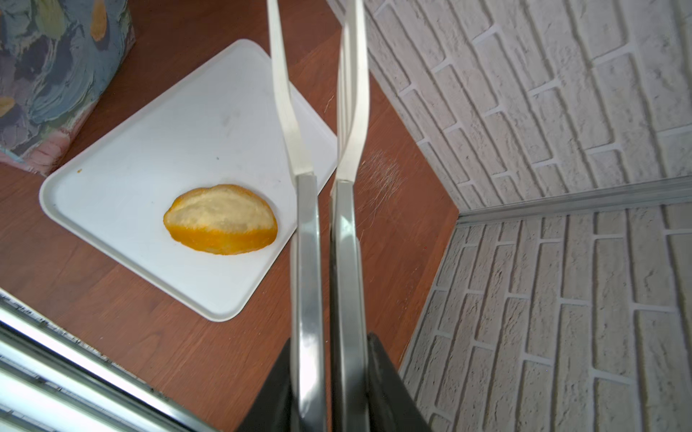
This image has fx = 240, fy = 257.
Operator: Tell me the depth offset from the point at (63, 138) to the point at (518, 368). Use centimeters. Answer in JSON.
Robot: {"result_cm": 18.1}
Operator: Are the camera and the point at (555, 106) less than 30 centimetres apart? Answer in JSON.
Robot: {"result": false}
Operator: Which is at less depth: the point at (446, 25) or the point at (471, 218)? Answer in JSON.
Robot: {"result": "point at (446, 25)"}
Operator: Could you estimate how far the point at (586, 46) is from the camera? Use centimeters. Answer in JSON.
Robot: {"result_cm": 40.4}
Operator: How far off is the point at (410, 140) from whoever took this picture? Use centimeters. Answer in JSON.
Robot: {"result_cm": 67.7}
